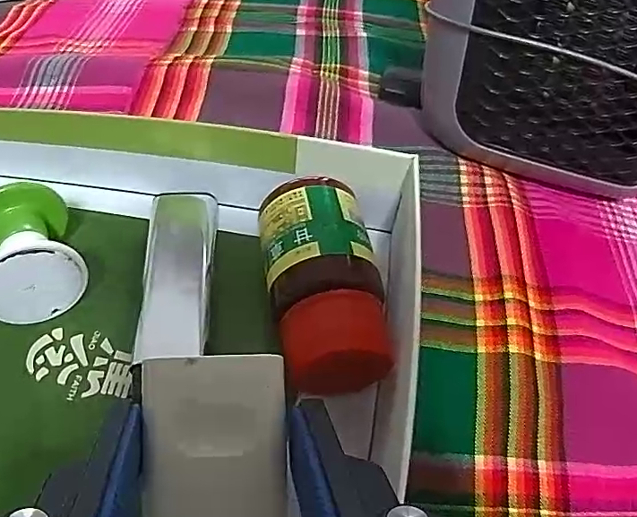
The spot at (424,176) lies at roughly 0.216 meters from the camera.
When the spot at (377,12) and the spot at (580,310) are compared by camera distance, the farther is the spot at (377,12).
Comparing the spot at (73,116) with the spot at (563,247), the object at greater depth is the spot at (563,247).
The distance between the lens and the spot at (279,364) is 0.117 meters.
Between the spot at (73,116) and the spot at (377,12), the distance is 0.222 meters.
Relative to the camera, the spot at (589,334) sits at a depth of 0.174 meters.
